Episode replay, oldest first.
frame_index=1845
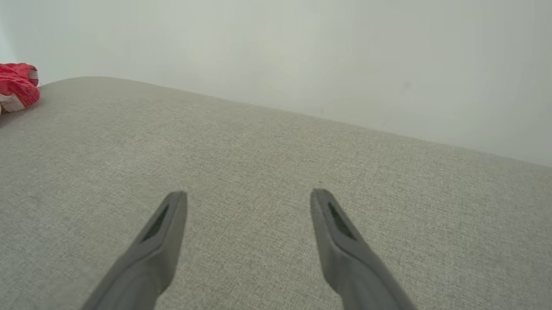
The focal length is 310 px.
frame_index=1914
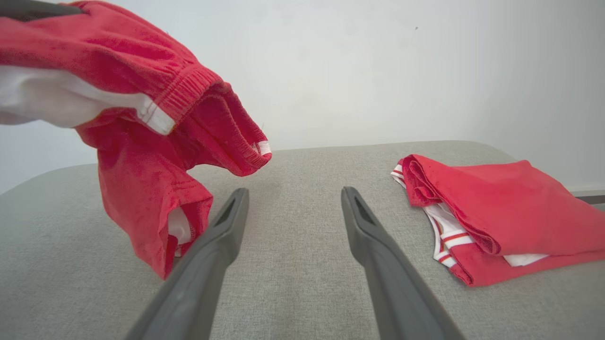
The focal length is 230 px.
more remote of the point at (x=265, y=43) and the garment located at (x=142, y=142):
point at (x=265, y=43)
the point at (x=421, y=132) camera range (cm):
64.3
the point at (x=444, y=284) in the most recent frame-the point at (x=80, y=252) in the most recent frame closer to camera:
point at (x=444, y=284) in the most recent frame
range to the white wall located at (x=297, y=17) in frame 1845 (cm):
49.5
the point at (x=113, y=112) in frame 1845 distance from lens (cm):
36.5
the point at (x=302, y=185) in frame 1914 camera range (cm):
34.9
